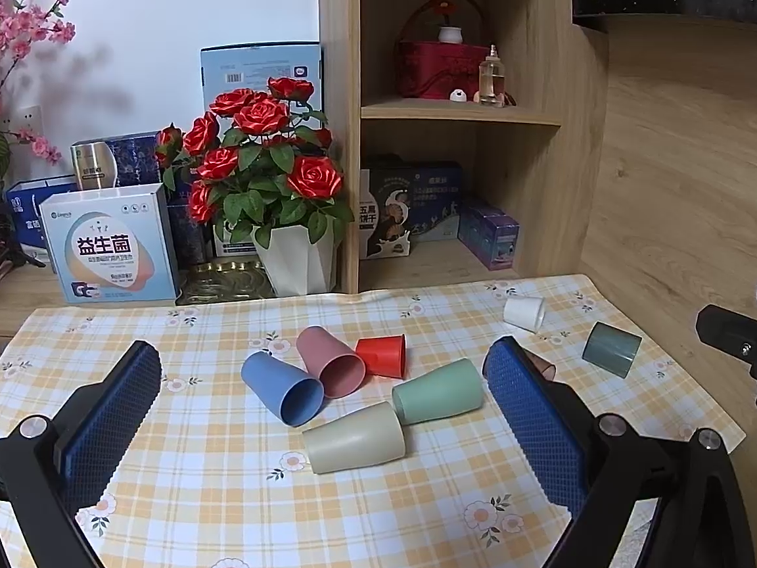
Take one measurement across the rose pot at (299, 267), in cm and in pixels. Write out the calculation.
Real size ≈ 13.1 cm
Edges: (263, 262), (333, 258)
Size in pixels = sqrt((333 - 263)^2 + (262 - 258)^2) = 70 px
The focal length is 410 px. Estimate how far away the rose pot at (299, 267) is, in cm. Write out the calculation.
Depth = focal length * real size / size in pixels = 410 * 13.1 / 70 = 76.7 cm
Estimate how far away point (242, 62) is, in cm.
84.1
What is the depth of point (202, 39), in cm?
89.0
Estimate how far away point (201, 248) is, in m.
0.94
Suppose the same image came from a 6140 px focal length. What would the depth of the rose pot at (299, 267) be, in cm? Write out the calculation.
Depth = focal length * real size / size in pixels = 6140 * 13.1 / 70 = 1149.1 cm
